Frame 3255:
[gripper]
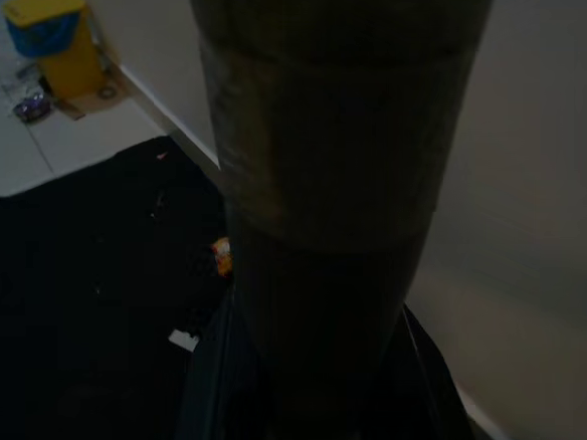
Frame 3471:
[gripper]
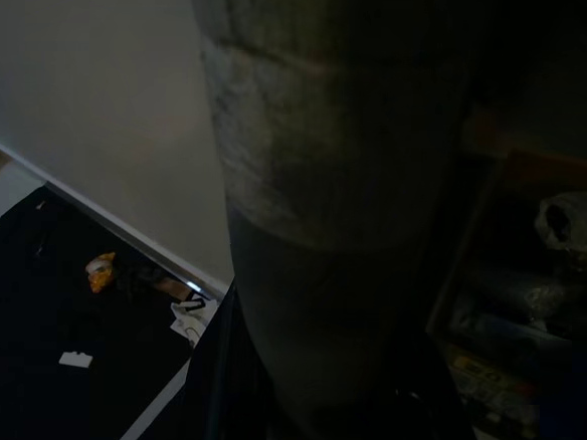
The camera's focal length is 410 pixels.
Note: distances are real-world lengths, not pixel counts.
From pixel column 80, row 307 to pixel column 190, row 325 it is 300 millimeters.
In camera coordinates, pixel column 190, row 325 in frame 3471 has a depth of 837 millimeters.
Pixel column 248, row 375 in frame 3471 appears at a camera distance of 64 millimeters.
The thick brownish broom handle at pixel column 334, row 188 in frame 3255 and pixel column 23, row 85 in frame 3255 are 1582 millimeters apart.
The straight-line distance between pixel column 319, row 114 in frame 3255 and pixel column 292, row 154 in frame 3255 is 8 millimeters.
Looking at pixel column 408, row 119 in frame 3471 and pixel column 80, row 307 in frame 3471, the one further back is pixel column 80, row 307 in frame 3471.
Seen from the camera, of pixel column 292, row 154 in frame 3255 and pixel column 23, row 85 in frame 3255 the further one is pixel column 23, row 85 in frame 3255.
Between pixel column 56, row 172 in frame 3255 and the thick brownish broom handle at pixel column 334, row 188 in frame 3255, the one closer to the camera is the thick brownish broom handle at pixel column 334, row 188 in frame 3255.
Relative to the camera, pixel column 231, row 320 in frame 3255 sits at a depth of 70 millimeters.
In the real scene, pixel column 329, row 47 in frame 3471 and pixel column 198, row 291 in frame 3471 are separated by 864 millimeters, point to point.
